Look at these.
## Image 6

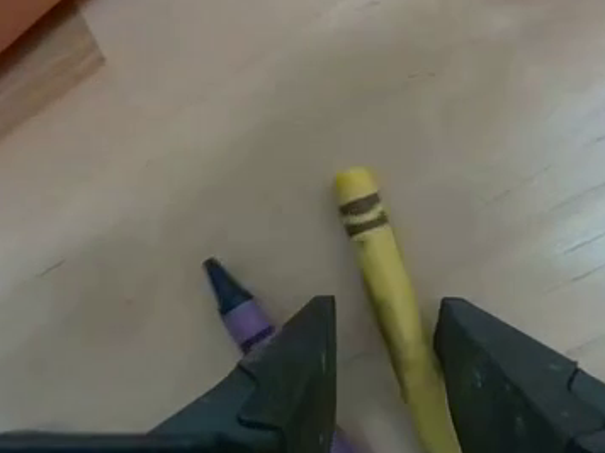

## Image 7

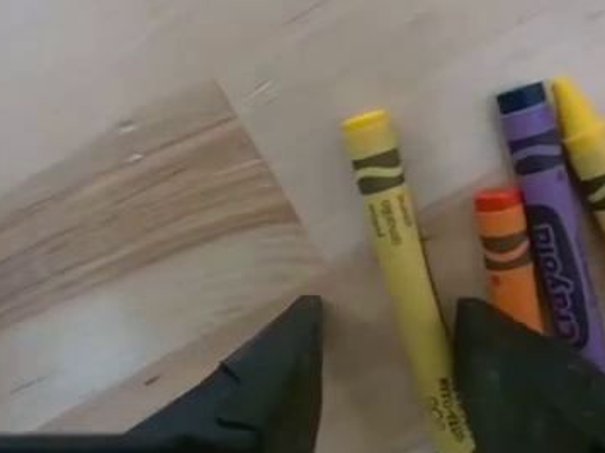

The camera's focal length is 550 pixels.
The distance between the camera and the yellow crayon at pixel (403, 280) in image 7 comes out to 0.099 m.
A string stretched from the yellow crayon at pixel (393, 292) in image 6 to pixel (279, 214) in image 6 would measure 0.030 m.
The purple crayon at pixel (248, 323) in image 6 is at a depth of 0.118 m.
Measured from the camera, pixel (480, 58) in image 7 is 0.095 m away.
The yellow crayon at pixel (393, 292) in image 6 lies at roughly 0.108 m from the camera.
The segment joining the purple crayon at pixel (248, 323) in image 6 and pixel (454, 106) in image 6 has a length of 0.062 m.
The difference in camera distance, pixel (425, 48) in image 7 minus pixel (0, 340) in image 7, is -0.020 m.
